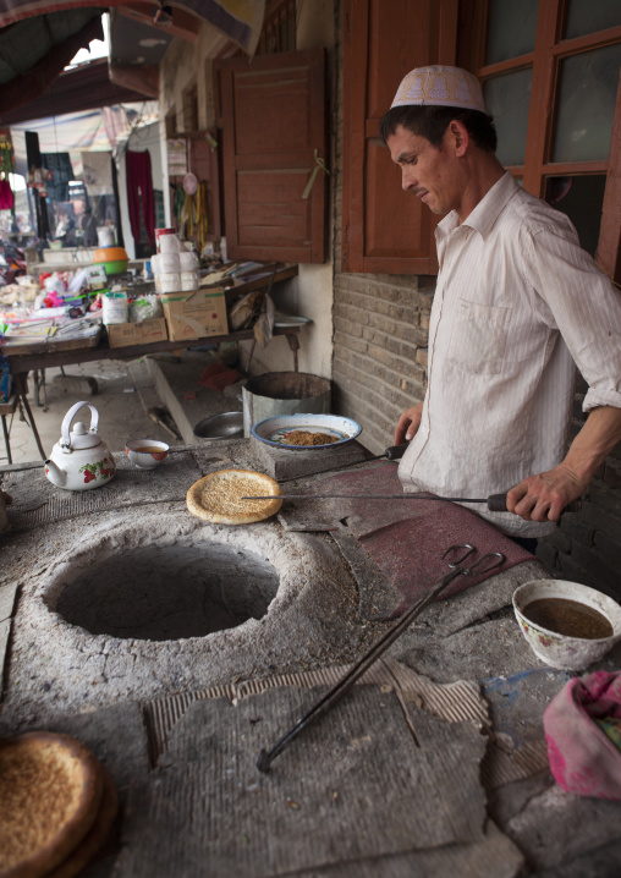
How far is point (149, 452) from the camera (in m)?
2.738
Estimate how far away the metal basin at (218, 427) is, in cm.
496.7
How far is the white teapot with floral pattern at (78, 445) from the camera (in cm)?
245.5
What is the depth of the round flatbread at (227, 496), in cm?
236.5
